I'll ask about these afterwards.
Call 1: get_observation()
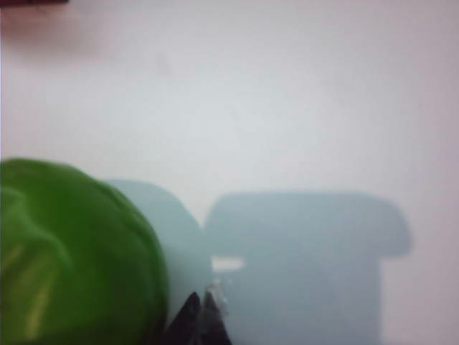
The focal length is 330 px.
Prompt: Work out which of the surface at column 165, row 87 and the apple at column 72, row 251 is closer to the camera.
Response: the apple at column 72, row 251

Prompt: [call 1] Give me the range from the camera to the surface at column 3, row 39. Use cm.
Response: about 17.1 cm

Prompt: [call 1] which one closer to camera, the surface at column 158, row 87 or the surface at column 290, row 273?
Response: the surface at column 290, row 273

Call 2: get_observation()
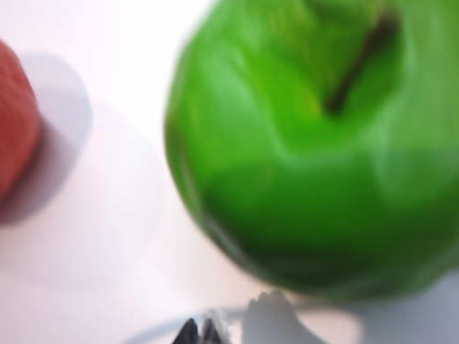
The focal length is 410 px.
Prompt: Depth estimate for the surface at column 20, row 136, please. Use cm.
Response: about 14.3 cm

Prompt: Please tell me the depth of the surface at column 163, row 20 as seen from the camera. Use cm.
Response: about 17.3 cm

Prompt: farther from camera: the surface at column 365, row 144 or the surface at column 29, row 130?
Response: the surface at column 29, row 130

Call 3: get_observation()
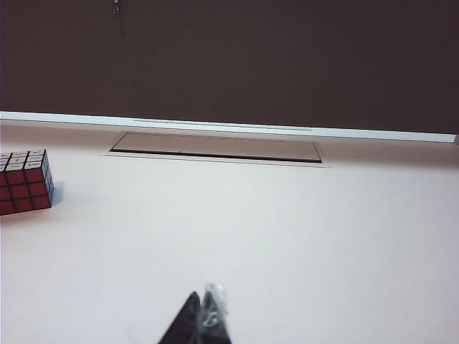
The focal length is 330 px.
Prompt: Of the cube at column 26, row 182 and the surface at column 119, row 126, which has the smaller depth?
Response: the cube at column 26, row 182

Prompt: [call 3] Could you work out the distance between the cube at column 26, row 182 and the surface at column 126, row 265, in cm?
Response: about 17.0 cm

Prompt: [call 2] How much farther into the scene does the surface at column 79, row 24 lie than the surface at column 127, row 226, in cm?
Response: about 3.2 cm

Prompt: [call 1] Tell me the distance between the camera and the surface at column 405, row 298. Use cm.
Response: about 13.2 cm

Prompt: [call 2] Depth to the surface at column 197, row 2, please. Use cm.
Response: about 17.1 cm

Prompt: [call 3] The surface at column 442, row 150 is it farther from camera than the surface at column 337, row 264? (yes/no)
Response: yes

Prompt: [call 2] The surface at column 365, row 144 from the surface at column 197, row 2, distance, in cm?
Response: about 12.8 cm

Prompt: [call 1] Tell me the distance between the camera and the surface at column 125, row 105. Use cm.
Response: about 15.8 cm

